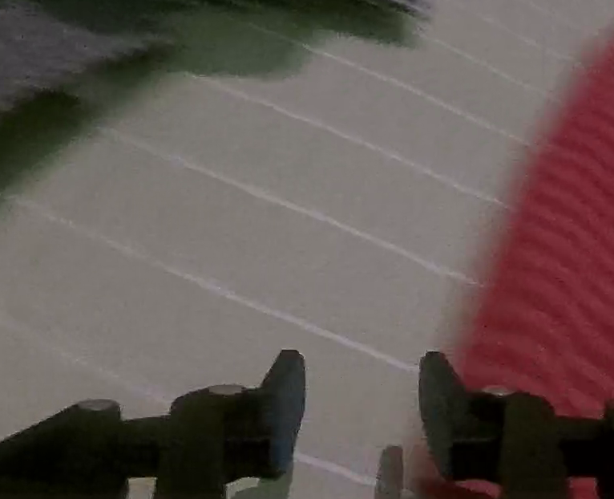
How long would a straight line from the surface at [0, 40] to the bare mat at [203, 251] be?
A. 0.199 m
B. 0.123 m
B.
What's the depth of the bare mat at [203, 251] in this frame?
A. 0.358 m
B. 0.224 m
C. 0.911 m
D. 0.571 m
B.
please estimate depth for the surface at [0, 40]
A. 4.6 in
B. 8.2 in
B.
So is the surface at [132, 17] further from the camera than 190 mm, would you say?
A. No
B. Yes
B.
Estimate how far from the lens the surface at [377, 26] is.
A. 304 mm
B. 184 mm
A.
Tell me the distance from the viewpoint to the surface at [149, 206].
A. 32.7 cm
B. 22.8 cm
B.
